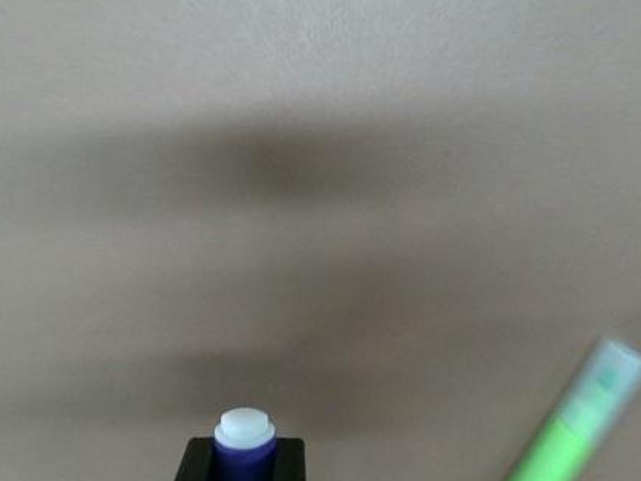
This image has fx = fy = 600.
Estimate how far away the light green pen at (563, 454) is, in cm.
22.2
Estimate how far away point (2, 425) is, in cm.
22.4
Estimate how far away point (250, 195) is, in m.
0.192
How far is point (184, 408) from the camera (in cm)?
21.8
